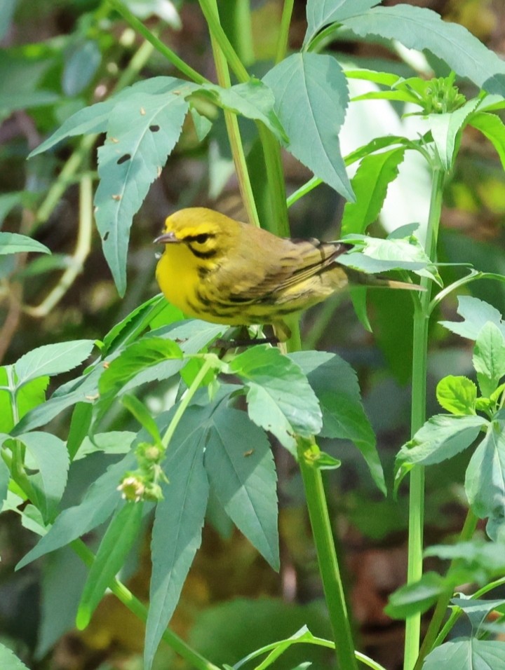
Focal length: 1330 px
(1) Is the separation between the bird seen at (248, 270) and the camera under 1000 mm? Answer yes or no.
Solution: yes
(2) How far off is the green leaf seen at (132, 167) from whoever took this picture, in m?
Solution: roughly 0.485 m
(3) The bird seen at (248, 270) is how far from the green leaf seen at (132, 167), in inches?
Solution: roughly 7.0 in
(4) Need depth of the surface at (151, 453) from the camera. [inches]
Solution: roughly 17.5 in
